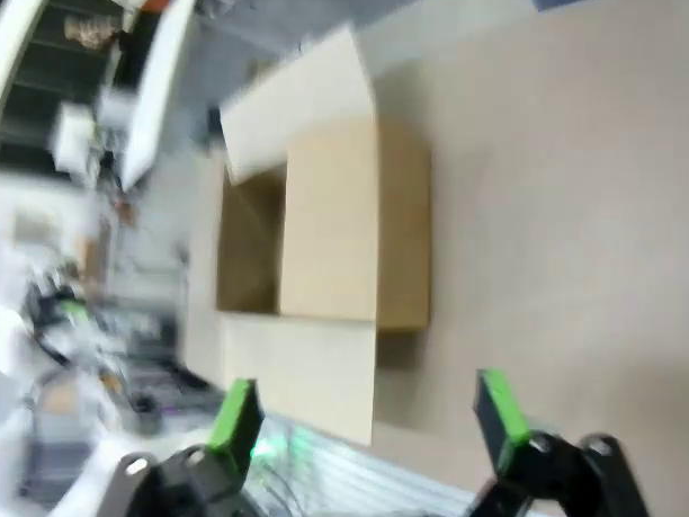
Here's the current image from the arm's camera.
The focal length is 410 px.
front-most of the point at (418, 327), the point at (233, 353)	The point at (418, 327)
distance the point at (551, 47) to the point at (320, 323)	43.5 centimetres
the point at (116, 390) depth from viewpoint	196.4 centimetres
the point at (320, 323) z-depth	48.5 centimetres
